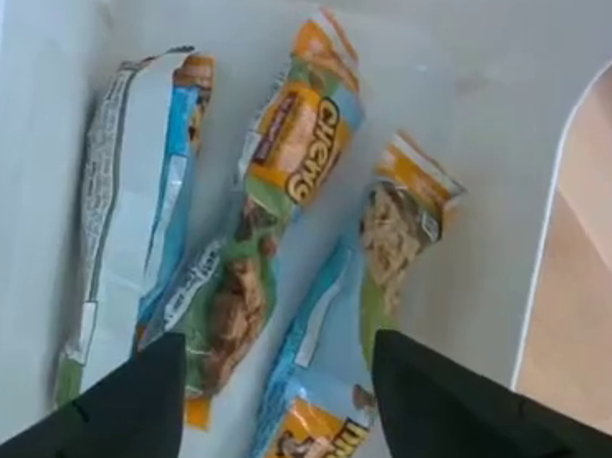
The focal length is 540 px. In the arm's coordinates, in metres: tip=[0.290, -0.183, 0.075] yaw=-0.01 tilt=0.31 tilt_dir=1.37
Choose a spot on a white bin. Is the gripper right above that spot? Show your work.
White bin: pixel (487, 47)
Where the gripper would land: (264, 319)
Offset right in the image ≈ 0.074 m
Offset up in the image ≈ 0.088 m
Image right, in the arm's axes = (cos(yaw), sin(yaw)) = (cos(-0.01), sin(-0.01)) = (1.000, -0.010)
Image up, in the arm's axes = (-sin(yaw), cos(yaw)) = (0.010, 1.000)
Move = offset right * image right + offset up * image up = 0.074 * (1.000, -0.010) + 0.088 * (0.010, 1.000) = (0.075, 0.087) m
New position = tip + move = (0.290, -0.183) + (0.075, 0.087) = (0.365, -0.096) m
Distance to move = sqrt(0.075^2 + 0.087^2) = 0.115 m
Lined up (within 0.02 m)? 0.115 >= 0.02, so no
